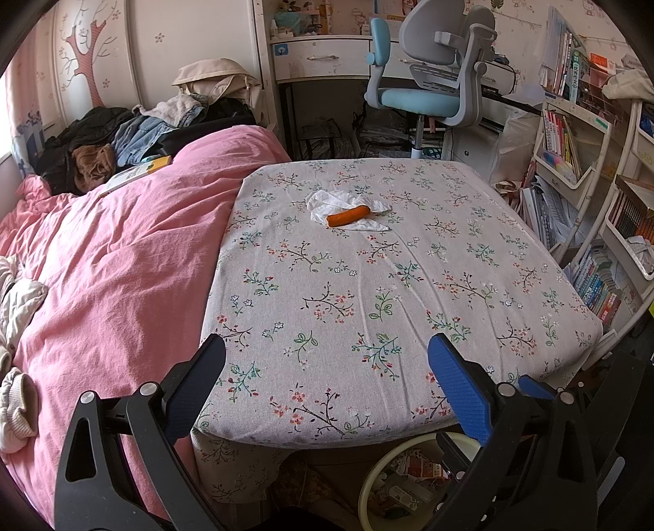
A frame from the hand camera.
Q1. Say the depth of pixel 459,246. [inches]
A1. 12.2 in

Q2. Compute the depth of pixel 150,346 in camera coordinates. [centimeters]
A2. 20.4 cm

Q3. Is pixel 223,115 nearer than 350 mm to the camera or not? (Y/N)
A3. N

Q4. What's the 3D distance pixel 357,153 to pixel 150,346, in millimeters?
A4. 1367 mm

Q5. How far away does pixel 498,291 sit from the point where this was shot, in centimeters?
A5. 25.0 cm

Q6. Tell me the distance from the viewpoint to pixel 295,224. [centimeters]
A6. 35.6 cm

